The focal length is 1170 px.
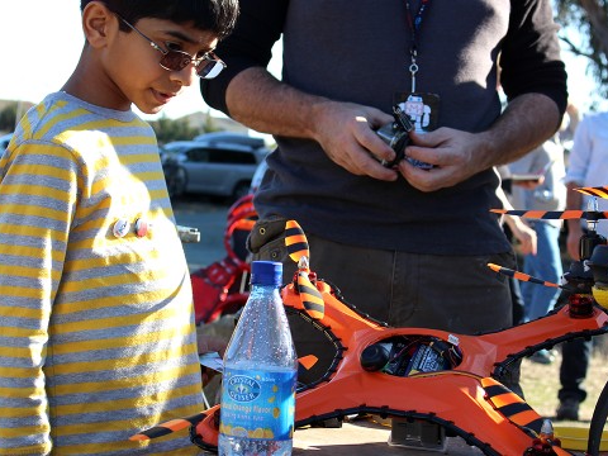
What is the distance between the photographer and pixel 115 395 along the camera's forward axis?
2246 millimetres

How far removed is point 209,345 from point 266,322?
0.71 metres

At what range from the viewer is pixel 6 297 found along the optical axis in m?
2.08

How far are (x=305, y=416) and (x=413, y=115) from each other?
972 mm

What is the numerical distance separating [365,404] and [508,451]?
0.88 ft

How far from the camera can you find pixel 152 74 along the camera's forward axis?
90.8 inches

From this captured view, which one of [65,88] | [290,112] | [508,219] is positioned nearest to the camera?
[65,88]

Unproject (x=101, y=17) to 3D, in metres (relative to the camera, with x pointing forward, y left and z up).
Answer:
(2.33, 0.40, 0.42)

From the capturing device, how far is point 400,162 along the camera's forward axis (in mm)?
2624

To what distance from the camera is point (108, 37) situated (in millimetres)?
2332

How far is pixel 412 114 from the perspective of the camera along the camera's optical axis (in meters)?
2.79

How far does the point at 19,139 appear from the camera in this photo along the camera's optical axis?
217 cm

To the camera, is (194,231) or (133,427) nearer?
(133,427)

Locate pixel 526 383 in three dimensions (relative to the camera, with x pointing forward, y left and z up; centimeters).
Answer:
(873, -166, -116)

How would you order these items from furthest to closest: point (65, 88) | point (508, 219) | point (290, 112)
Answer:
point (508, 219)
point (290, 112)
point (65, 88)

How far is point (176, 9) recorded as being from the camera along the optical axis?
2286mm

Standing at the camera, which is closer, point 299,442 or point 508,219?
point 299,442

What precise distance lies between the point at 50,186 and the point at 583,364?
572cm

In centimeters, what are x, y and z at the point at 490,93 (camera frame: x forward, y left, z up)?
(298, -48, 34)

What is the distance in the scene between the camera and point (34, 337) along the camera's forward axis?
6.83ft

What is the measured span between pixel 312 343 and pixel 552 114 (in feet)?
2.88

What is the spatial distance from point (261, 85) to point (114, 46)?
647mm

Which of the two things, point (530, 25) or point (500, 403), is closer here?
point (500, 403)
